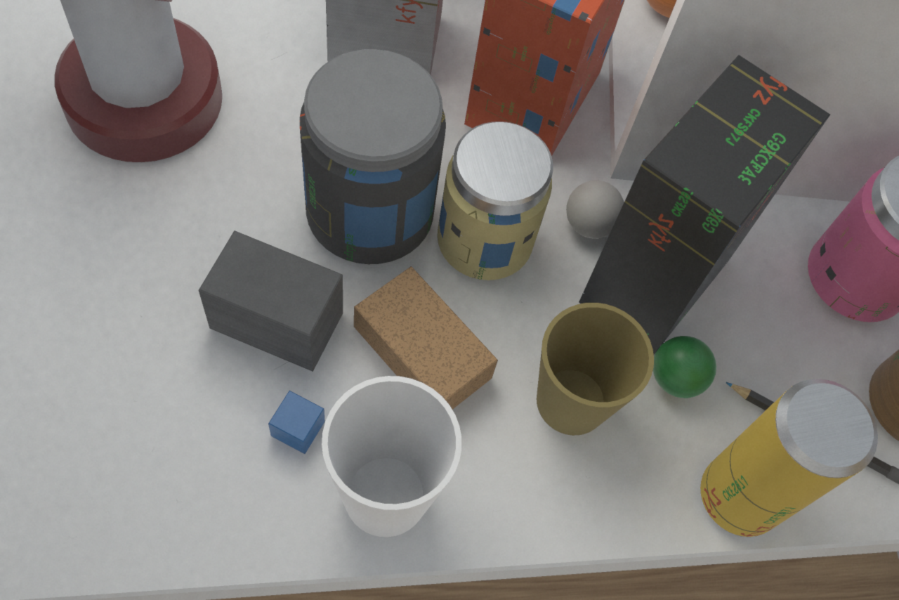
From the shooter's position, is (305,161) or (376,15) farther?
(376,15)

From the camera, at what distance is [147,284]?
2.172 ft

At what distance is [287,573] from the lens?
1.929 feet

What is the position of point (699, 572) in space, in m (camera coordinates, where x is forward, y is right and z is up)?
(1.218, 0.300, -0.327)

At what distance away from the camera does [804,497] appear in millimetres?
538

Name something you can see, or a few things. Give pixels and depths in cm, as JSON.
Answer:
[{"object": "jar", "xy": [494, 199], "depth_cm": 59.9}, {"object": "can", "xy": [789, 457], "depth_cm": 51.1}]

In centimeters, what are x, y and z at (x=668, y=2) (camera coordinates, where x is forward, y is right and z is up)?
(75.6, 16.3, 22.2)

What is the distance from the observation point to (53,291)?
65.4 centimetres

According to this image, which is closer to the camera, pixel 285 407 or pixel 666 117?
pixel 285 407

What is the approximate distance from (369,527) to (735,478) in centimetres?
20.9

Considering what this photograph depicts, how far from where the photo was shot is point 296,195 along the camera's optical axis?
70.2cm

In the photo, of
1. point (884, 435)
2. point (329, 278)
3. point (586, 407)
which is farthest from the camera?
point (884, 435)

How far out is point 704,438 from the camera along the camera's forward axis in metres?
0.648

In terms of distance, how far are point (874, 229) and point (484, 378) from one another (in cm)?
25.7

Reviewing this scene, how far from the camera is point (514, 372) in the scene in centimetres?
65.7

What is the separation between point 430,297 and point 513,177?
9.4 cm

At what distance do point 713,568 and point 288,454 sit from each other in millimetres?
767

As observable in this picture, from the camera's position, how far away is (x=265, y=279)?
1.998ft
